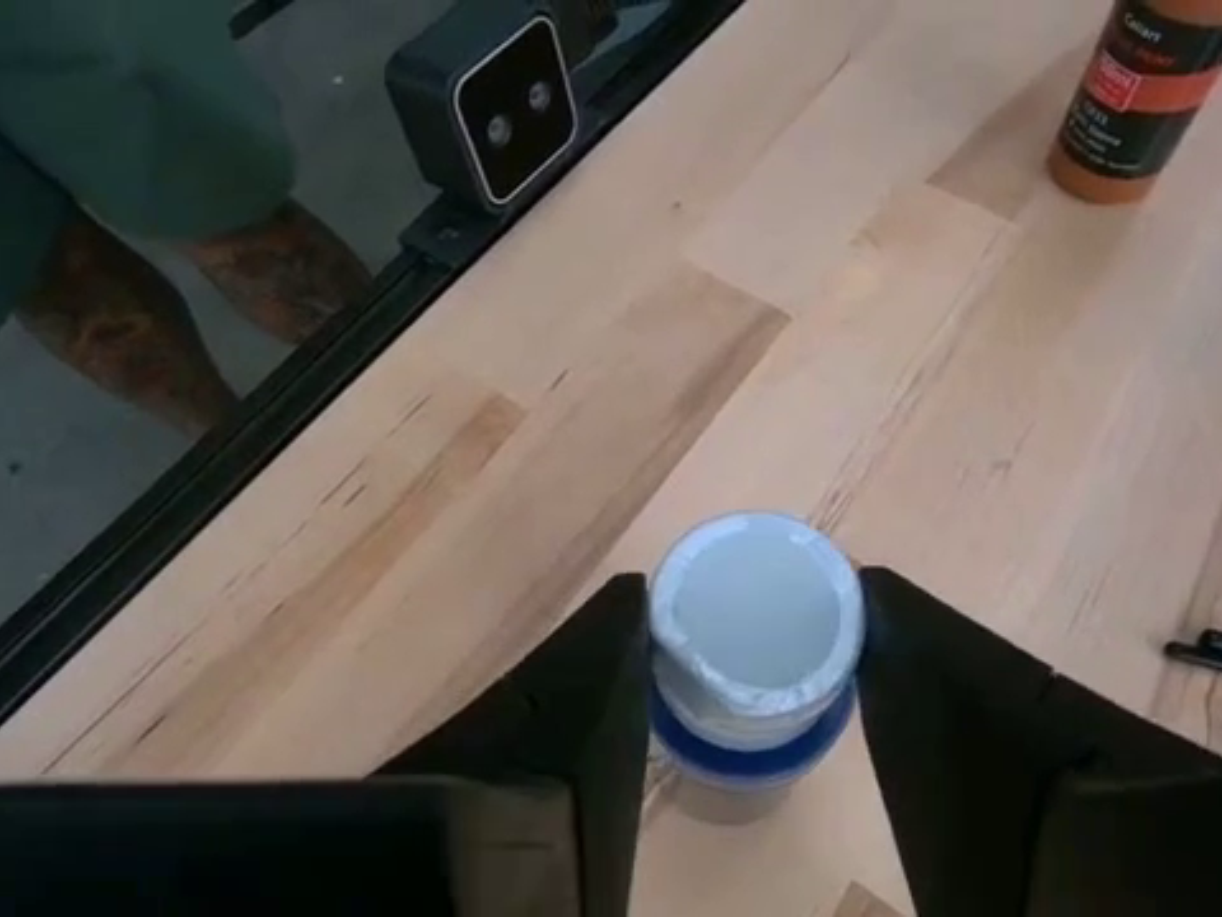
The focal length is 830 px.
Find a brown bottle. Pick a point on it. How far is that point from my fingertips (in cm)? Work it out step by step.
Where the fingertips would meet: at (764, 598), depth ~ 10.9 cm
Brown bottle: at (1167, 47), depth ~ 21.8 cm
Ahead = object depth - fingertip depth = 21.8 - 10.9 = 10.9 cm
Right of the fingertips ~ 11.8 cm
Down from the fingertips ~ -12.8 cm
Total distance = sqrt(ahead**2 + right**2 + down**2) = sqrt(10.9**2 + 11.8**2 + (-12.8)**2) = 20.5 cm
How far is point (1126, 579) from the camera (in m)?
0.208
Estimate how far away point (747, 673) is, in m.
0.096
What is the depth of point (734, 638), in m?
0.097
